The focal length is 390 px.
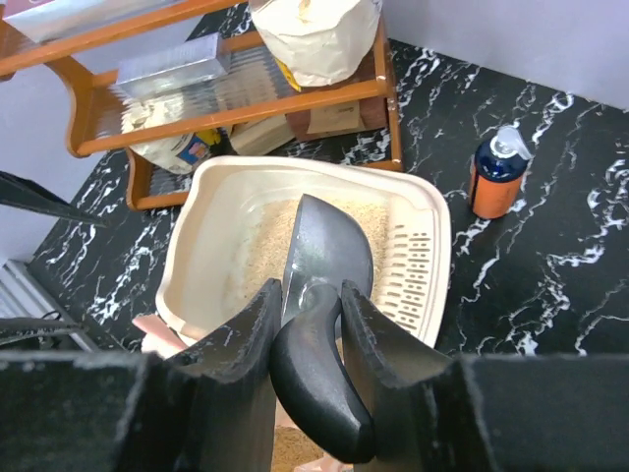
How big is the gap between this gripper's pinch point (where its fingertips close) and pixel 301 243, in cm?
2.5

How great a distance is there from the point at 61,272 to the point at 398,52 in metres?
0.756

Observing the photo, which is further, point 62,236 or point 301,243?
point 62,236

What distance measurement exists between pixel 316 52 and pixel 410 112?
0.831 feet

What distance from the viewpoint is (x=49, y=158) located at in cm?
75.2

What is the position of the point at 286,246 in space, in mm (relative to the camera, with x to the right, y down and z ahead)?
(-49, 9, 594)

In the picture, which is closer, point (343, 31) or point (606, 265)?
point (343, 31)

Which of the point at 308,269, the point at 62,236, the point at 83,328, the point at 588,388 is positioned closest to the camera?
the point at 588,388

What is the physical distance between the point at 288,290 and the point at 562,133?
545 mm

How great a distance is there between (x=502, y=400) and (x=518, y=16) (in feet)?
1.942

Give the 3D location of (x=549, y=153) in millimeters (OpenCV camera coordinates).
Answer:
(323, -120, 532)

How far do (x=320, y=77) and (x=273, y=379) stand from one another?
1.396 feet

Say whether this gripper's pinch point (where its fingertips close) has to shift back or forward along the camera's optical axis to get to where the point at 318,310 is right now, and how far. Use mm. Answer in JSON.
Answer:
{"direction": "back", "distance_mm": 27}

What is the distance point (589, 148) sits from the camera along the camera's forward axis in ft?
1.699

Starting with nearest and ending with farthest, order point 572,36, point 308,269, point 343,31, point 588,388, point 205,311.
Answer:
point 588,388 < point 308,269 < point 343,31 < point 572,36 < point 205,311

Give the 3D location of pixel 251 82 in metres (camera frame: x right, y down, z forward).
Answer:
(-0.094, -0.221, 0.536)

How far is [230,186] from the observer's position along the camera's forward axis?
0.597 m

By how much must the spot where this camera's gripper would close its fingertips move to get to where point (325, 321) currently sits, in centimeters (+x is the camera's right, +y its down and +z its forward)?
(0.4, 0.4, -3.6)

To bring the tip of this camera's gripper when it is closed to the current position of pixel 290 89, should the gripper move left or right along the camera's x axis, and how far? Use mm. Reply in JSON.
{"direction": "left", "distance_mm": 36}

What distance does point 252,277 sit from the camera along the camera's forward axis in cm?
61.1

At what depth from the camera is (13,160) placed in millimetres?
706

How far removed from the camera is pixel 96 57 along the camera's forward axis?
0.731 metres

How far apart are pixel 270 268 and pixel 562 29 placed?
0.499 meters

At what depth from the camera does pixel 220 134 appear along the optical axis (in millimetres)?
702

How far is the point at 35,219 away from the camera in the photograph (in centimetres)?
77.9

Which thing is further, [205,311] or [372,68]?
[205,311]

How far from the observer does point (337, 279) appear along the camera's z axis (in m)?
0.166
